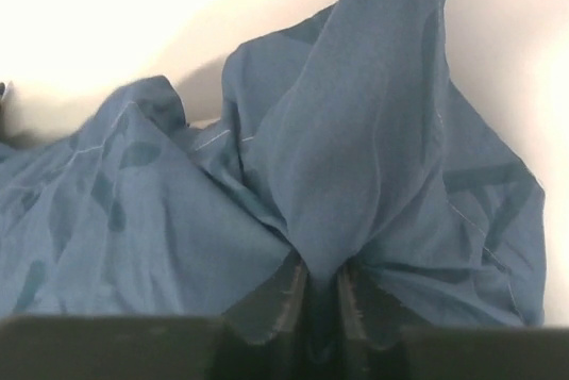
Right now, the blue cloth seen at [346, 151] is 4 cm from the gripper tips.
